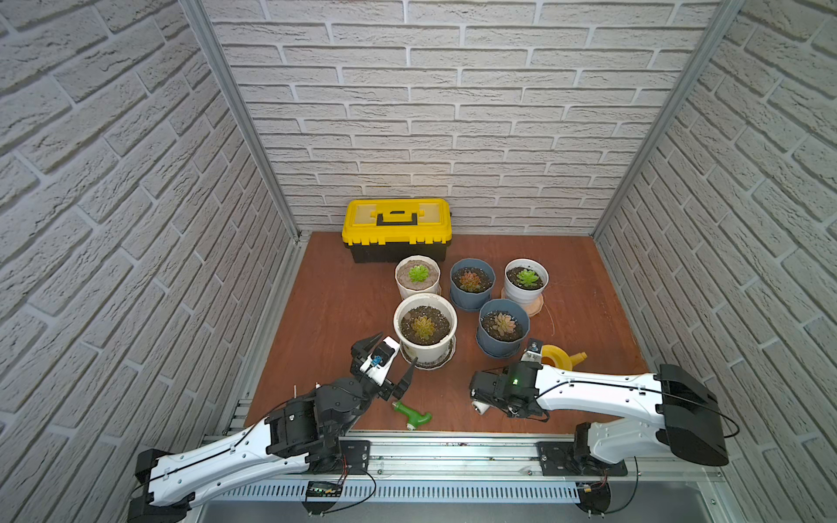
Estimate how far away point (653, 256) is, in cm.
95.2
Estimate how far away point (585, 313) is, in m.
1.015
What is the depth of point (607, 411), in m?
0.483
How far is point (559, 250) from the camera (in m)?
1.191
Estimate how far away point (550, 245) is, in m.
1.225
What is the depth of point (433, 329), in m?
0.857
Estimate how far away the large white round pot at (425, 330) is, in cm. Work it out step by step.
Actual size ≈ 22.6 cm
Opposite edges: (425, 291), (425, 370)
Size in the image = 370 − 291 = 79 px
Focal length ≈ 320 px
Distance from the camera = focal length × actual size / size in the image = 320 × 22.6 / 79 = 91.5 cm
